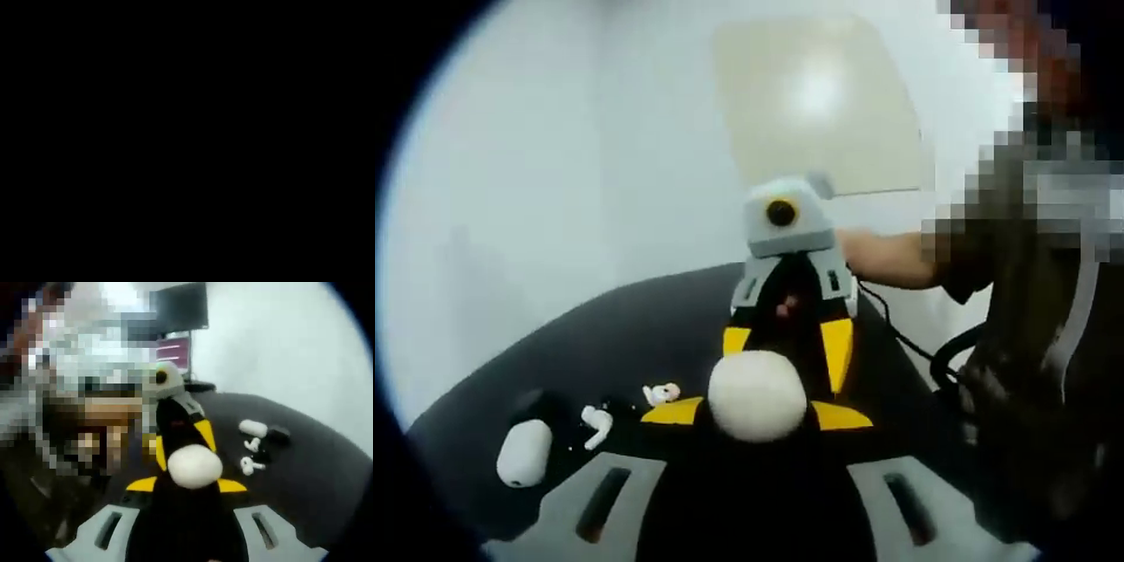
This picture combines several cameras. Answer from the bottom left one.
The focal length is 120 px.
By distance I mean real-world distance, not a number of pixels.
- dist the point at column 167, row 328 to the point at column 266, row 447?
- 77.9 centimeters
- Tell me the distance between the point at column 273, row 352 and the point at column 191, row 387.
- 84.9 centimeters
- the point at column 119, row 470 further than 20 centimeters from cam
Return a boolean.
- false
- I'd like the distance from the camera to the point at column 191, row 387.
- 119.8 centimeters
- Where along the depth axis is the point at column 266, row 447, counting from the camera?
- 17.5 centimeters
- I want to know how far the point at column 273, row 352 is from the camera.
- 47.5 centimeters
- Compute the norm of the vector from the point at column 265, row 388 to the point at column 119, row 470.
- 79.6 centimeters
